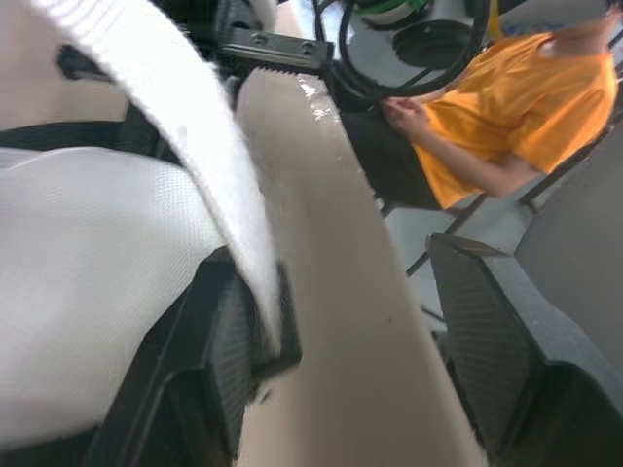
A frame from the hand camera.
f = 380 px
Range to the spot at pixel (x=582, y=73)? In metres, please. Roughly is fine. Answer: The spot at pixel (x=582, y=73) sits about 0.83 m away.
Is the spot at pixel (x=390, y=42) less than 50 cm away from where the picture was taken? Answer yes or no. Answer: Yes.
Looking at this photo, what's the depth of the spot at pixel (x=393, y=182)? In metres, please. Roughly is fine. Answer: I'd say 0.94 m.
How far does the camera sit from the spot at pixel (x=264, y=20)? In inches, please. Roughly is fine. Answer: It's about 6 in away.
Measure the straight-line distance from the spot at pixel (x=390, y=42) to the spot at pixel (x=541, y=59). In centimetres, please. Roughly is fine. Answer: Somewhere around 85 cm.
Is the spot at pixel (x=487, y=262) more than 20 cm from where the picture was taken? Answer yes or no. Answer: No.
